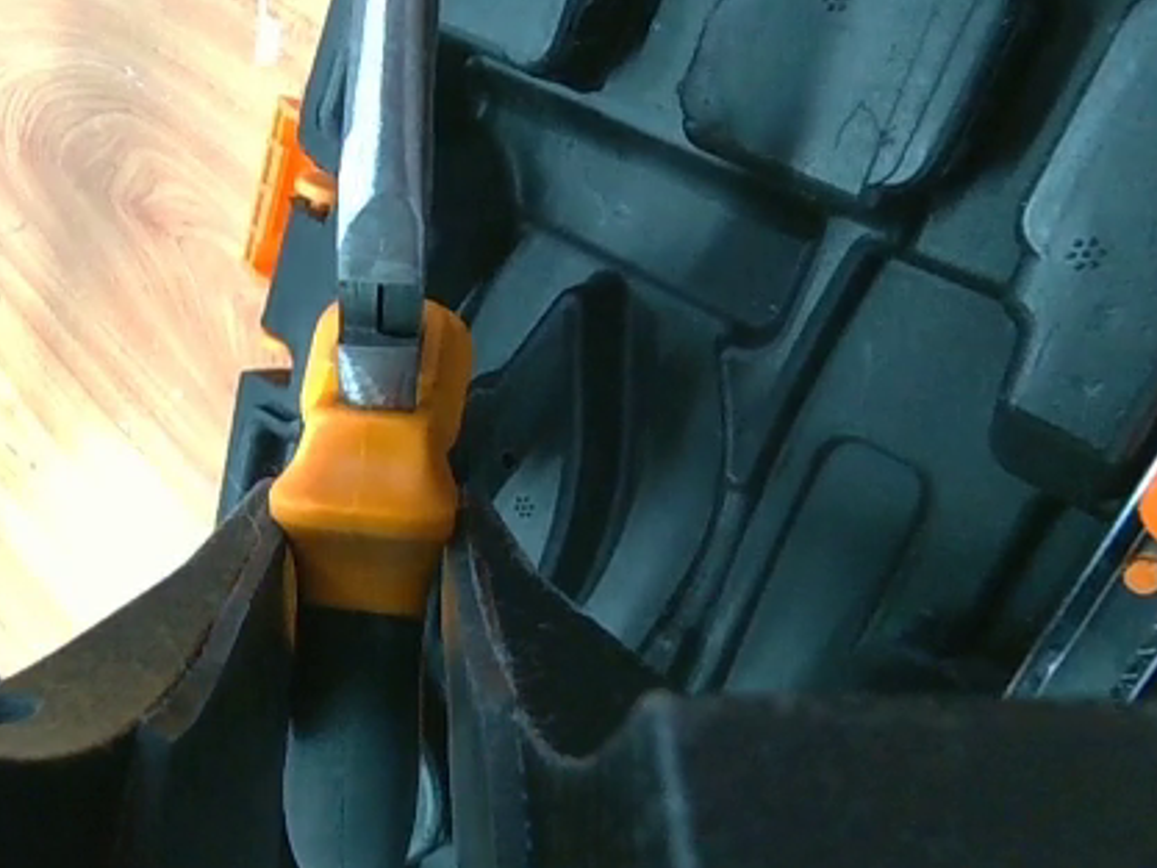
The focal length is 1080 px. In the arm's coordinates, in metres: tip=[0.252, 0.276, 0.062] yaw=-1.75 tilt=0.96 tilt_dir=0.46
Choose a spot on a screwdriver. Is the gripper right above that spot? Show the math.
Screwdriver: at (362, 500)
Going straight down, the gripper lands at: (485, 477)
Error right in the image ~ 0.019 m (measured parallel to the ground, though from here the point appears left of the landing spot)
Error up in the image ~ 0.009 m (measured parallel to the ground, though from here the point appears below the landing spot)
Image right, in the arm's axes = (cos(yaw), sin(yaw)) = (cos(-1.75), sin(-1.75)) = (-0.178, -0.984)
Image up, in the arm's axes = (-sin(yaw), cos(yaw)) = (0.984, -0.178)
Move = error right * image right + error up * image up = 0.019 * (-0.178, -0.984) + 0.009 * (0.984, -0.178) = (0.005, -0.020) m
Goal = tip + move = (0.252, 0.276) + (0.005, -0.020) = (0.257, 0.256) m
Length of the move = sqrt(0.005**2 + (-0.020)**2) = 0.021 m
Lined up (within 0.02 m)? 0.021 >= 0.02, so no
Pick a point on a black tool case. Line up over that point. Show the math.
Black tool case: at (875, 167)
Going straight down, the gripper lands at: (485, 477)
Error right in the image ~ 0.059 m
Error up in the image ~ 0.046 m
Image right, in the arm's axes = (cos(yaw), sin(yaw)) = (cos(-1.75), sin(-1.75)) = (-0.178, -0.984)
Image up, in the arm's axes = (-sin(yaw), cos(yaw)) = (0.984, -0.178)
Move = error right * image right + error up * image up = 0.059 * (-0.178, -0.984) + 0.046 * (0.984, -0.178) = (0.035, -0.066) m
Goal = tip + move = (0.252, 0.276) + (0.035, -0.066) = (0.287, 0.210) m
Length of the move = sqrt(0.035**2 + (-0.066)**2) = 0.075 m
Lined up already (within 0.02 m)? 0.075 >= 0.02, so no
